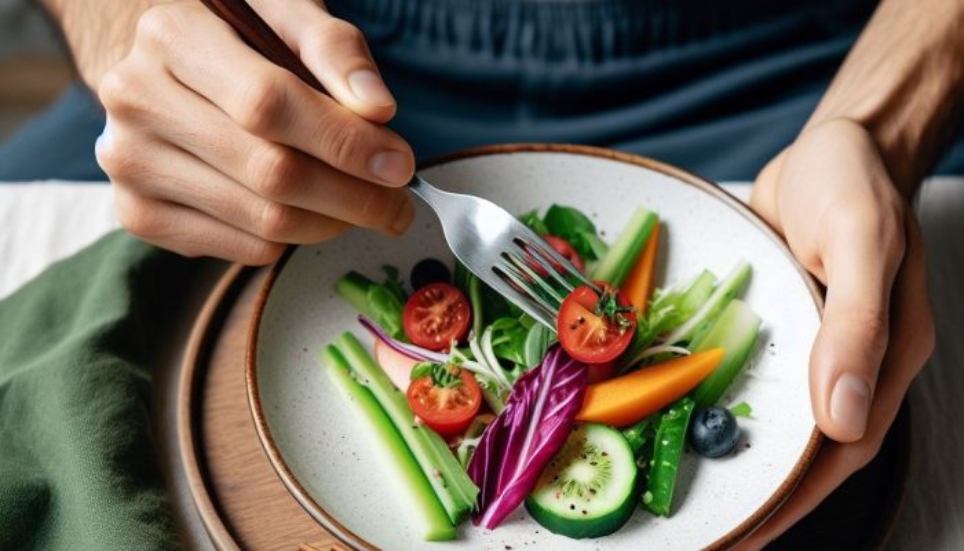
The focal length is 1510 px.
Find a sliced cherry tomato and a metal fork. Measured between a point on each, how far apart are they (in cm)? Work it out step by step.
Sliced cherry tomato: at (595, 324), depth ≈ 55.0 cm
Metal fork: at (503, 252), depth ≈ 57.3 cm
Offset in the image plane ≈ 4.3 cm
Depth offset = 57.3 − 55.0 = 2.3 cm
Straight-line distance = √(offset in the image plane² + depth offset²) = √(4.3² + 2.3²) = 4.9 cm
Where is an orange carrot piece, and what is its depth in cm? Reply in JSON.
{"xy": [646, 389], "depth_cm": 54.6}
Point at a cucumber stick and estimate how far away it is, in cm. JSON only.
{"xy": [391, 452], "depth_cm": 54.2}
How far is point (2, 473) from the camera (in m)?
0.55
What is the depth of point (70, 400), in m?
0.56
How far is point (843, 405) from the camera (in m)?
0.51
